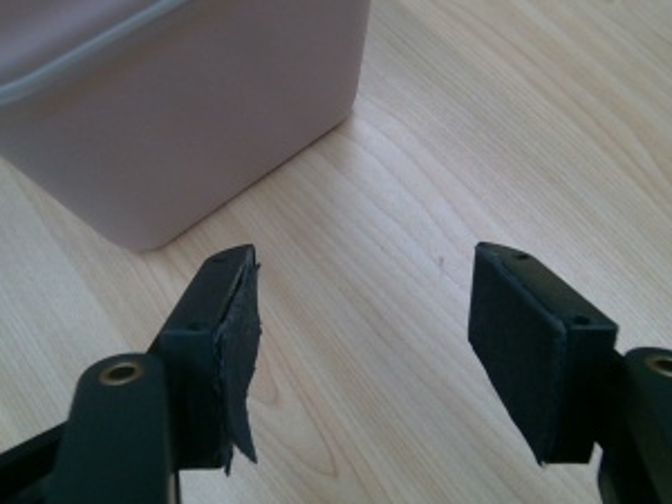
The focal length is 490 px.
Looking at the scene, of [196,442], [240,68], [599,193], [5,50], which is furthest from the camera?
[599,193]

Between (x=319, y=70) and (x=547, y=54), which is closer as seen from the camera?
(x=319, y=70)

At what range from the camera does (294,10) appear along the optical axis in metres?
0.160

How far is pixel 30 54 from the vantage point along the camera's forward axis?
0.112 meters

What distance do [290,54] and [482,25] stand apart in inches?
6.42

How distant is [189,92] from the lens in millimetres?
157

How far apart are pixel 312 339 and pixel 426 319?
5.5cm

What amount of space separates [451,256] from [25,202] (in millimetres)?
216

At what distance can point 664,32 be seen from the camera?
0.292m

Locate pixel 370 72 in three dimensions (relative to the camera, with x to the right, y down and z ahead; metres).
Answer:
(0.019, -0.102, 0.275)

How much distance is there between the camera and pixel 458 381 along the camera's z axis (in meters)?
0.224

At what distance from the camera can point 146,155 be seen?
169mm

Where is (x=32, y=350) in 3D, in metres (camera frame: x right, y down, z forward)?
(-0.139, 0.045, 0.220)

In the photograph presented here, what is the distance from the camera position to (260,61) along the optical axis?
17.0 cm

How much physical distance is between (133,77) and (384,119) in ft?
0.514

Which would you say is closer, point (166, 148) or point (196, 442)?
point (196, 442)

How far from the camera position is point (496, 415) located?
0.220 meters

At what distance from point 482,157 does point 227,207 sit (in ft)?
0.449

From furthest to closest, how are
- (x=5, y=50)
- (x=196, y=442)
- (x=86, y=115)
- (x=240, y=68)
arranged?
1. (x=240, y=68)
2. (x=86, y=115)
3. (x=5, y=50)
4. (x=196, y=442)

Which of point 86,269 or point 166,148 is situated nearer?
point 166,148

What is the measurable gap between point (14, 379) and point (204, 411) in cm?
19.3

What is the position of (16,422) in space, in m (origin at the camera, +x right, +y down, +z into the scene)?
(-0.140, 0.075, 0.210)

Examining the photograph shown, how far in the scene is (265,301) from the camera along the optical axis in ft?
0.759
